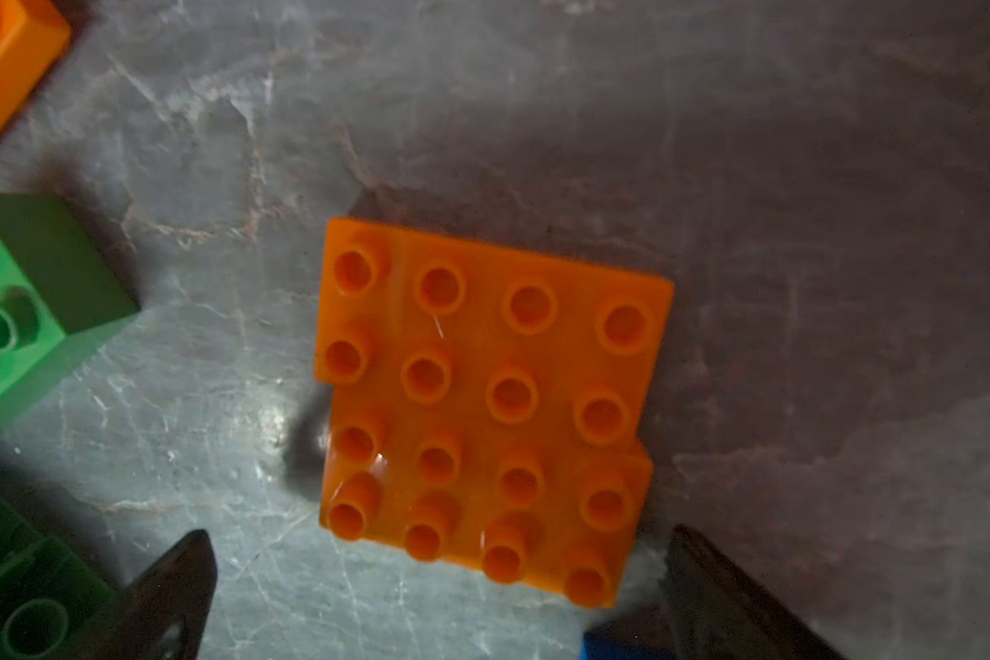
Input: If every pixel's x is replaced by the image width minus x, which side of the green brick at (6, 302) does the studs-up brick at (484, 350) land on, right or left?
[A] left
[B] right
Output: A
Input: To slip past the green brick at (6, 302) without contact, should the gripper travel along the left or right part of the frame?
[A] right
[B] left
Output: A
